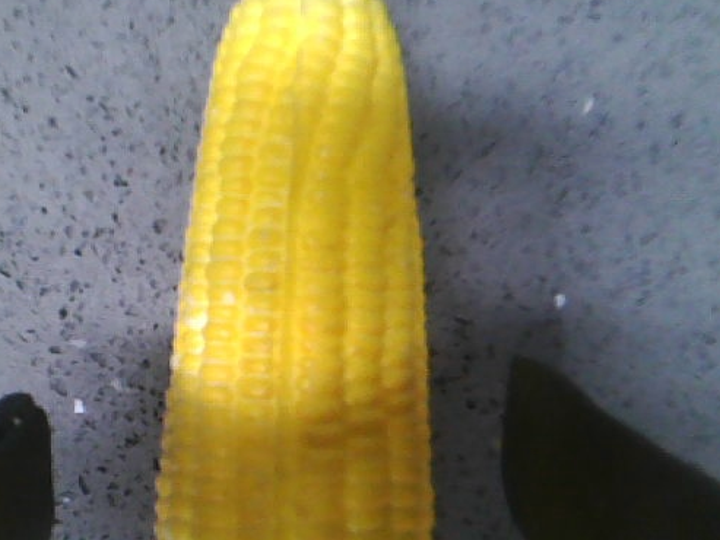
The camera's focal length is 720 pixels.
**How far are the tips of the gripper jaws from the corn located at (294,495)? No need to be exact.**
0.01 meters

